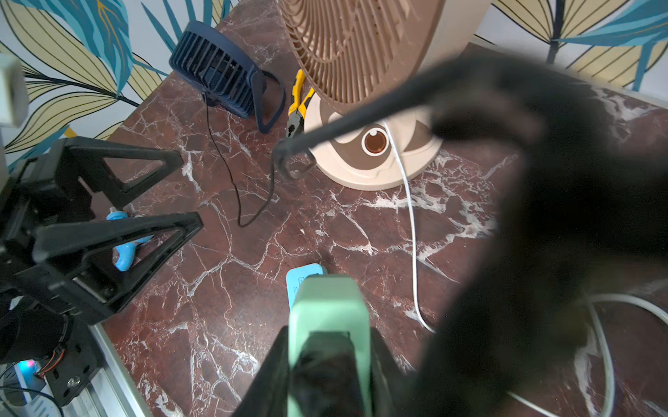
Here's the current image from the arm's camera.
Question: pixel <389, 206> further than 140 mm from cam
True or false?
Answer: True.

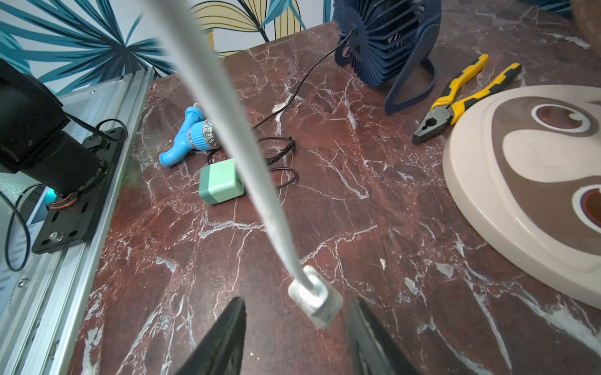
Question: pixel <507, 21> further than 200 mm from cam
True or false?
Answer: True.

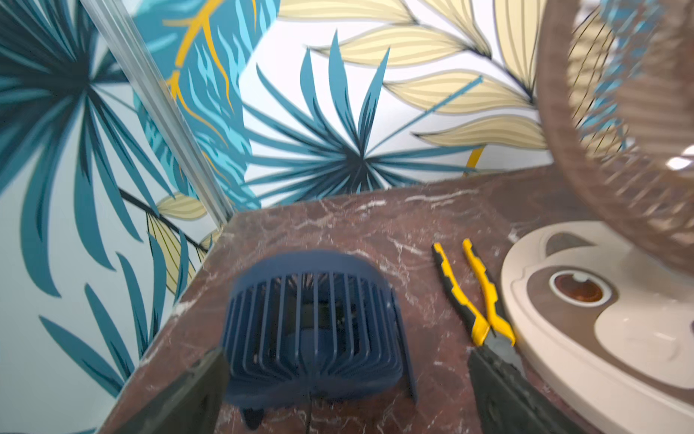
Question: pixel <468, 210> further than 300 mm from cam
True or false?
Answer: True.

